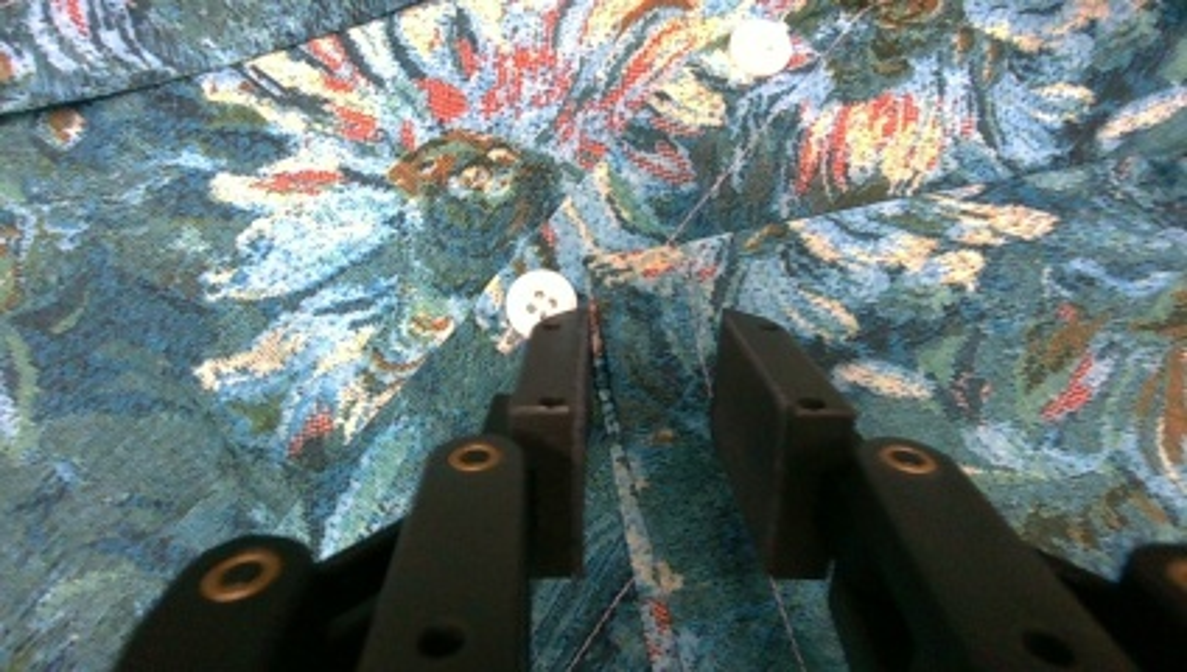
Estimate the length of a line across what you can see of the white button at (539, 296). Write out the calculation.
Real span ≈ 1.2 cm
Edge pixels: (508, 316), (565, 281)
Span in pixels = sqrt((565 - 508)^2 + (316 - 281)^2) = 67 px
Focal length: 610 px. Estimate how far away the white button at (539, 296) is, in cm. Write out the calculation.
Distance from the camera = focal length * real span / span in pixels = 610 * 1.2 / 67 = 10.9 cm
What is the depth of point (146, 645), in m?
0.049
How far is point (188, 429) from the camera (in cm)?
10.6
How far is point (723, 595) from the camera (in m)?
0.105
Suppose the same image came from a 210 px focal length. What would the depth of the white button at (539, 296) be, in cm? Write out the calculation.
Distance from the camera = focal length * real span / span in pixels = 210 * 1.2 / 67 = 3.8 cm
